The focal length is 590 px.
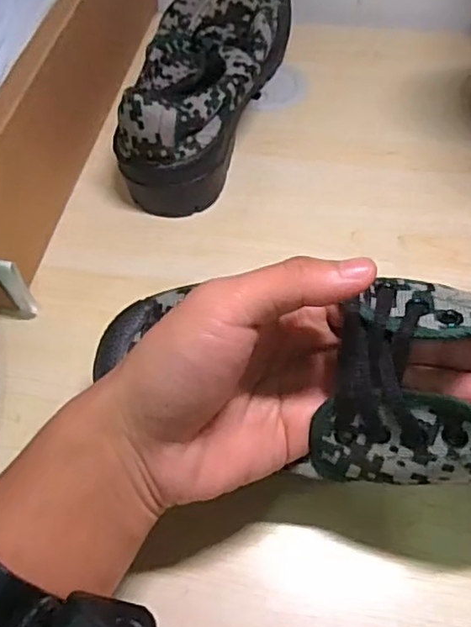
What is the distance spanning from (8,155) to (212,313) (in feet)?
0.69

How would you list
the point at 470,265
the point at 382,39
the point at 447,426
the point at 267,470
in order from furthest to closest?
the point at 382,39 → the point at 470,265 → the point at 267,470 → the point at 447,426

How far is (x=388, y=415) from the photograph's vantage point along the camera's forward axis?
8.95 inches

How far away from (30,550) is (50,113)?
28.8 centimetres

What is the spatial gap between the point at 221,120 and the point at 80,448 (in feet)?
0.81

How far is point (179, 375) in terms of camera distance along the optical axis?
208 millimetres

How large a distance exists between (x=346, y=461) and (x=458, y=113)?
329 millimetres

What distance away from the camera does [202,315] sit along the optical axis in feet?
0.68

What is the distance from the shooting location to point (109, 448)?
8.66 inches

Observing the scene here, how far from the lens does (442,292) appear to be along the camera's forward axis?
24.5 cm

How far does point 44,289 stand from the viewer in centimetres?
38.2

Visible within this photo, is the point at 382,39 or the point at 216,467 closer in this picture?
the point at 216,467

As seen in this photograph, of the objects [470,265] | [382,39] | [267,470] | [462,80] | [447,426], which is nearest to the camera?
[447,426]

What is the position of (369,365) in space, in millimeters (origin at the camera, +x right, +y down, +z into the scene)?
(54, 21, 233)

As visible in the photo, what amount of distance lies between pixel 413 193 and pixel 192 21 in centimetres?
22.9

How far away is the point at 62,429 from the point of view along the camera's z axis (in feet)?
0.73

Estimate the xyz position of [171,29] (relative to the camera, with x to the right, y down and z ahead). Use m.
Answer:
(-0.049, -0.221, 0.476)

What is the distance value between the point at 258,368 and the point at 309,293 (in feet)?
0.17

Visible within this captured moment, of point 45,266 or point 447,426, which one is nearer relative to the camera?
point 447,426

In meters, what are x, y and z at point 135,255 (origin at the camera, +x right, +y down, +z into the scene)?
(-0.066, -0.038, 0.394)

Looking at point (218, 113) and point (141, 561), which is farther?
point (218, 113)

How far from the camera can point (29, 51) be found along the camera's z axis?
379 mm

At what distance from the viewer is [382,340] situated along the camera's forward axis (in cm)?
23.3
